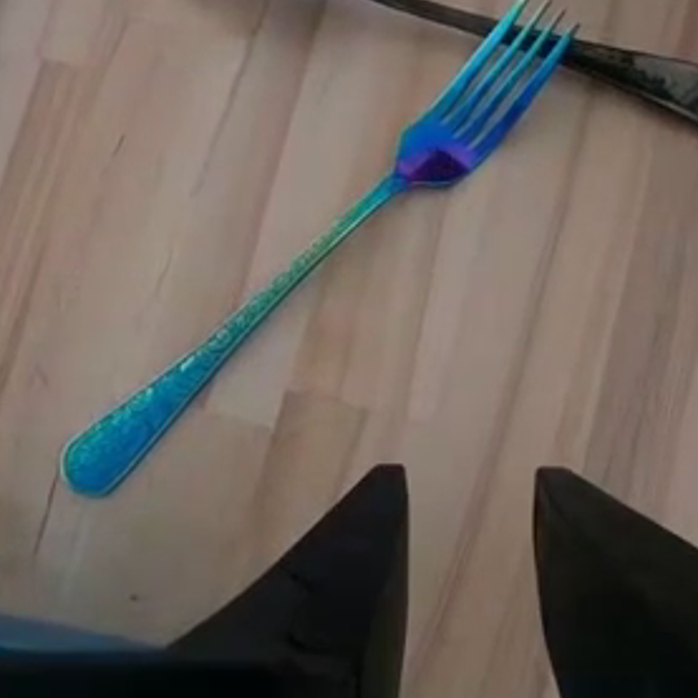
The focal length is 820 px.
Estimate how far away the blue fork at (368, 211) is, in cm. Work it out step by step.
Actual size ≈ 21.2 cm
Edge pixels: (84, 493), (560, 21)
Size in the image = √((560 − 84)² + (493 − 21)²) = 670 px
Depth = focal length × actual size ÷ size in the image = 820 × 21.2 ÷ 670 = 25.9 cm
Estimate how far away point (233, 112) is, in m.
0.27
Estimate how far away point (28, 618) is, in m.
0.24
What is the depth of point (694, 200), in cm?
25.2
